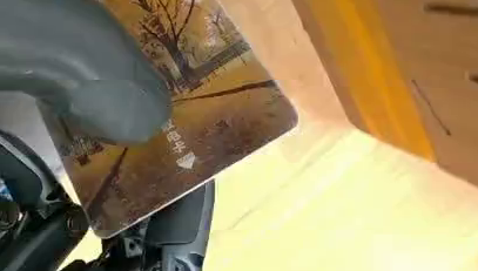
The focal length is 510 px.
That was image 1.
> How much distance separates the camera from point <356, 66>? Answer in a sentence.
The depth at point <356, 66> is 0.236 m.
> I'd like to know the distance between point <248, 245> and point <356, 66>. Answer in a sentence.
As the crow flies, point <248, 245> to point <356, 66> is 0.106 m.
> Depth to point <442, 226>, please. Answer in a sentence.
Point <442, 226> sits 0.347 m from the camera.
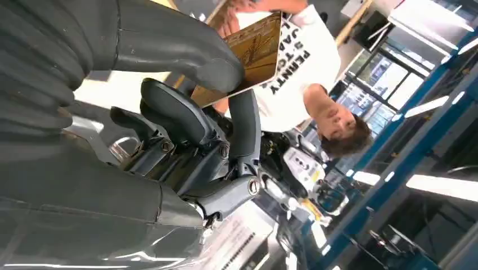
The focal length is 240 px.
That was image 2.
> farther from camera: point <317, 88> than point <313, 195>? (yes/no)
no
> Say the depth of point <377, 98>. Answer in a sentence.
The camera's distance to point <377, 98> comes out to 6.186 m.
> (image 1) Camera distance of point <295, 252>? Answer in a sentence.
The range from the camera to point <295, 252> is 0.292 m.
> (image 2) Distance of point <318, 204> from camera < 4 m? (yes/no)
yes
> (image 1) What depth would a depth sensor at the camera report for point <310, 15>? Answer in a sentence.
The distance from the camera to point <310, 15> is 0.241 m.
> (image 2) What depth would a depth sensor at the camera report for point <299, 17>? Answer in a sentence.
The z-distance from the camera to point <299, 17> is 1.056 m.
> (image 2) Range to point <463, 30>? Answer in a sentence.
The distance from the camera to point <463, 30> is 5.378 m.
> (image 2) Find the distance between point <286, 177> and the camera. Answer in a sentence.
The depth at point <286, 177> is 2.021 m.
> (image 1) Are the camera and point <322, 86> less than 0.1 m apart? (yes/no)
no
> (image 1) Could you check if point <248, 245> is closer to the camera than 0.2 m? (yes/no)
no
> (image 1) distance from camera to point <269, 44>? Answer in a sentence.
Along the camera's viewing axis, point <269, 44> is 0.246 m out.
